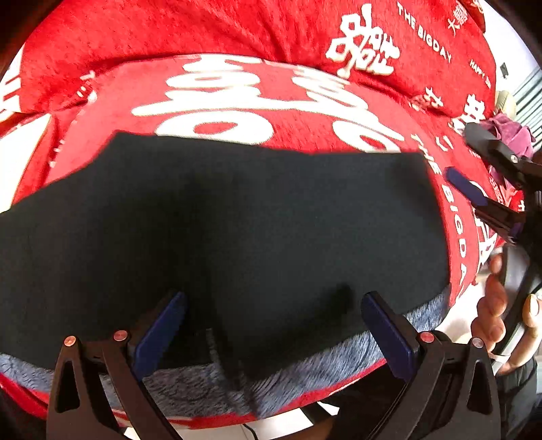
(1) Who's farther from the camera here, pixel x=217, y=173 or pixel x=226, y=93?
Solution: pixel x=226, y=93
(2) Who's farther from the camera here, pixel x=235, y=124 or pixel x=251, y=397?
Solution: pixel x=235, y=124
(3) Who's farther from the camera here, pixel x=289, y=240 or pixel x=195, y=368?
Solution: pixel x=289, y=240
